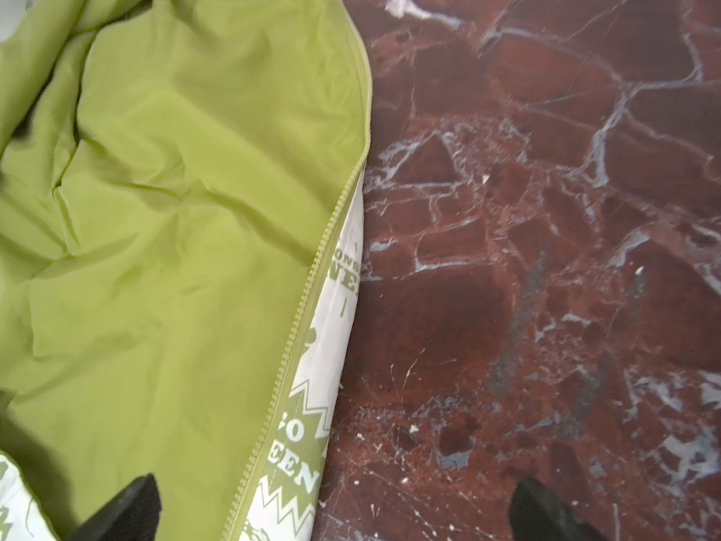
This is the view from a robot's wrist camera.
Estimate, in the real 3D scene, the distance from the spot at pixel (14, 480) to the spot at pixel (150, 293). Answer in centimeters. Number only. 11.4
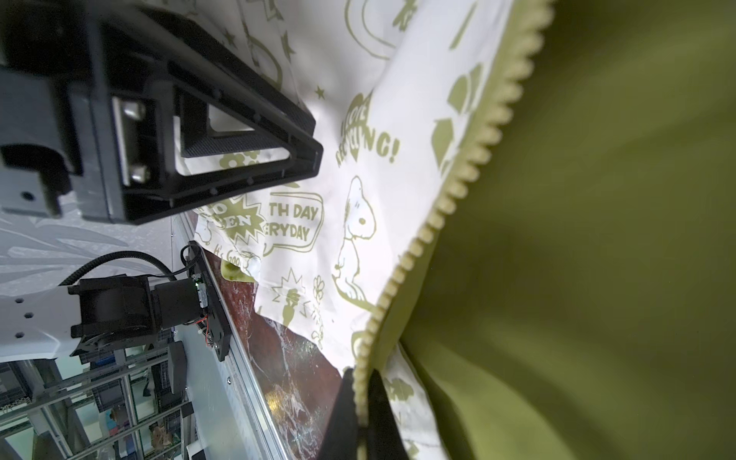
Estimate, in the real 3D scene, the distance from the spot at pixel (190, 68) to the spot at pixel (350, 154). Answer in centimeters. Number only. 6.3
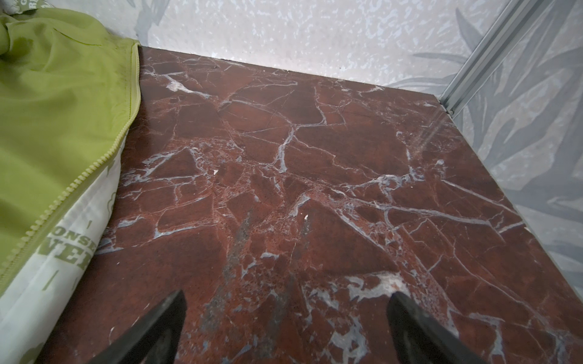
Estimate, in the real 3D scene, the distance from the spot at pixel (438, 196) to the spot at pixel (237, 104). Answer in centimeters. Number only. 27.3
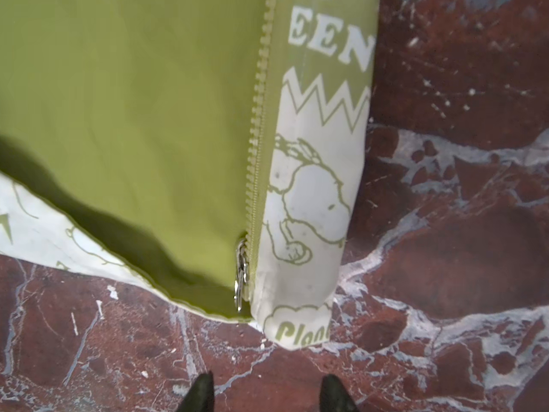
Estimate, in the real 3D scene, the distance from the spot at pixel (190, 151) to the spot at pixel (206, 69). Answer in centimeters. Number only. 3.1
